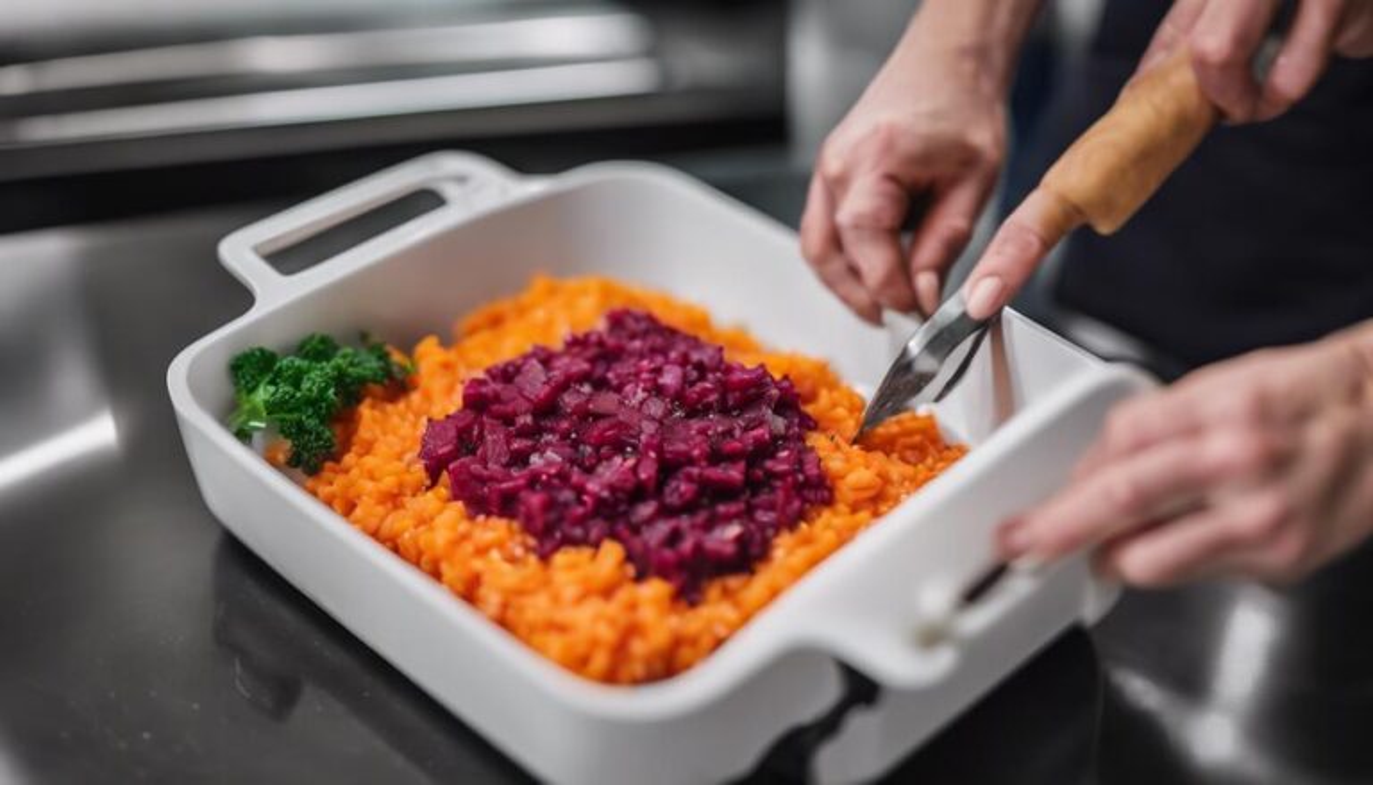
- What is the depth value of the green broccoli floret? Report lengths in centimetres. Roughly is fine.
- 74 centimeters
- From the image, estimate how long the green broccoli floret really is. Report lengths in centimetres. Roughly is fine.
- 6 centimeters
